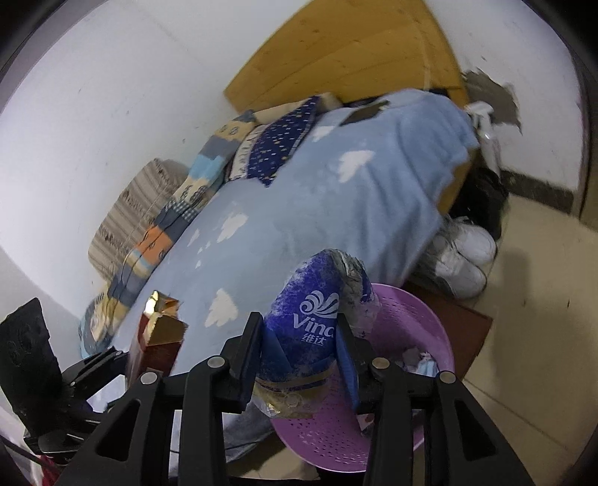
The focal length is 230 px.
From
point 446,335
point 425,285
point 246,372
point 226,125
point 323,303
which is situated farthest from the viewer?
point 226,125

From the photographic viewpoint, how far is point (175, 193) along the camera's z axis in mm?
992

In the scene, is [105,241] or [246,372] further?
[105,241]

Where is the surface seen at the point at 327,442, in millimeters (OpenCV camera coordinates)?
(39, 221, 207)

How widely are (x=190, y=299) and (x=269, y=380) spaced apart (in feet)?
1.621

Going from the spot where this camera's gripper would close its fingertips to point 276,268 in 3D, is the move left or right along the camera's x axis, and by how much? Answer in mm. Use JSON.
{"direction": "left", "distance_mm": 33}

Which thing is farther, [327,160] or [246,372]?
[327,160]

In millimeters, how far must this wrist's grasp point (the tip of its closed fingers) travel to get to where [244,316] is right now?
252

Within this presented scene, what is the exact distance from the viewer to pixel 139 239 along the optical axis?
1.087 meters

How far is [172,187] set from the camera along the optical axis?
41.91 inches

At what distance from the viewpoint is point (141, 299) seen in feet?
2.902

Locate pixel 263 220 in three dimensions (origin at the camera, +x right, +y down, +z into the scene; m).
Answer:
(-0.073, -0.086, 0.520)

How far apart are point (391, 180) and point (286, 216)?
0.218 metres

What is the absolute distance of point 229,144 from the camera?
0.937 metres

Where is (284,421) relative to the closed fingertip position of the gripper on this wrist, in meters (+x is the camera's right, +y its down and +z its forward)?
(-0.013, 0.155, 0.089)

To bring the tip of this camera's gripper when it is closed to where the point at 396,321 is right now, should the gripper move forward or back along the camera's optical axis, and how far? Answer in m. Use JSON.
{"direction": "forward", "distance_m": 0.135}

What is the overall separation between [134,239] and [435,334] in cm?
139.2

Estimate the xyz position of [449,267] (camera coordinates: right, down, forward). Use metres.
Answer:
(0.362, 0.024, 0.450)

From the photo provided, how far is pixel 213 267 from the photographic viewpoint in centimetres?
54.7

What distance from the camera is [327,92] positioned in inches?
25.66

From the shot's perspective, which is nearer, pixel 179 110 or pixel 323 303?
pixel 323 303

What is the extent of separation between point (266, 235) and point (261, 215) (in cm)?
9.8

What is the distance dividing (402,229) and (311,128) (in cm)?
51.7

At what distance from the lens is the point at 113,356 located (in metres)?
0.145

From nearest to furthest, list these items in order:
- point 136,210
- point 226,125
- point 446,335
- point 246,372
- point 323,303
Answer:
1. point 246,372
2. point 323,303
3. point 446,335
4. point 226,125
5. point 136,210

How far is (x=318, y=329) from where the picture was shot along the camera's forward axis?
0.107 metres
